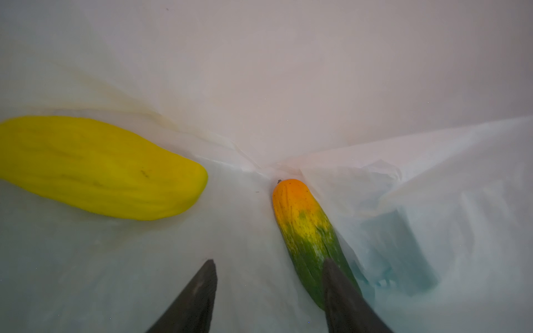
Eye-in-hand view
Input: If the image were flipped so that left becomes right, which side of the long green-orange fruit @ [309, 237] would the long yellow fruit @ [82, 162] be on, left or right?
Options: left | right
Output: right
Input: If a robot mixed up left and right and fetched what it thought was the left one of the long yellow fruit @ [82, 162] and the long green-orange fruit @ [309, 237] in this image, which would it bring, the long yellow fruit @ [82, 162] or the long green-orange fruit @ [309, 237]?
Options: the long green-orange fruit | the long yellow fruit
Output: the long green-orange fruit
